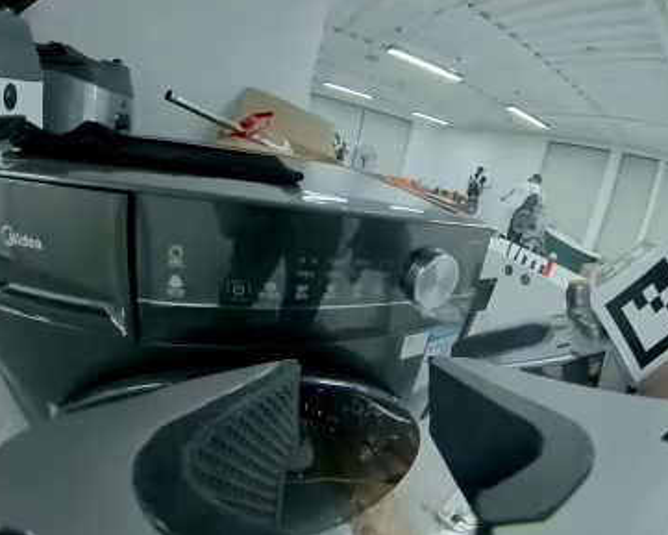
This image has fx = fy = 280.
Looking at this photo, what's the depth of the spot at (269,306)?
1) 0.249 metres
2) 0.440 metres
-> 1)
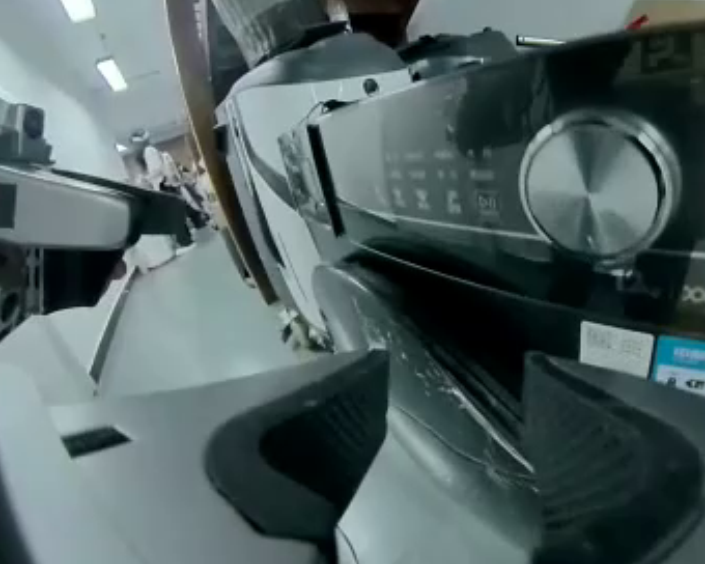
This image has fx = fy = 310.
Looking at this photo, what's the depth of the spot at (363,247)?
1) 0.646 metres
2) 0.158 metres
3) 0.319 metres
-> 3)
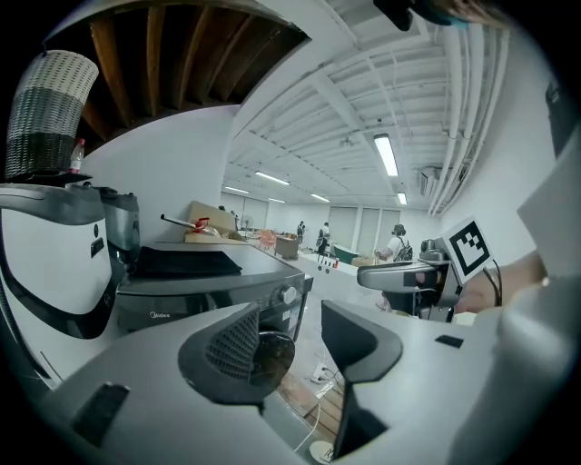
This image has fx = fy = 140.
Looking at this photo, what's the depth of the spot at (314,319)?
1) 0.969 metres
2) 0.498 metres
3) 0.256 metres
4) 1.886 metres
-> 4)
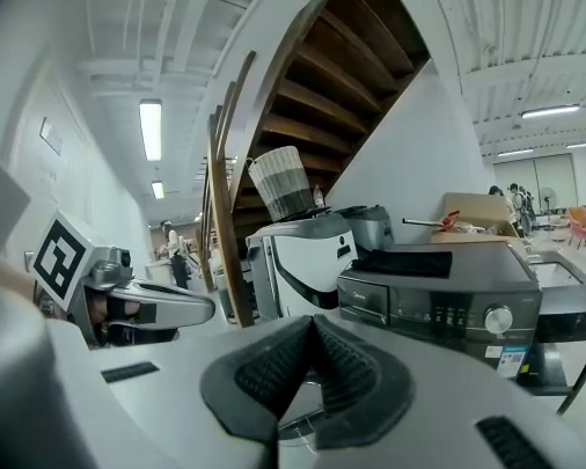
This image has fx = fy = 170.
Looking at this photo, what's the depth of the spot at (351,126)?
1) 1.520 metres
2) 0.705 metres
-> 1)
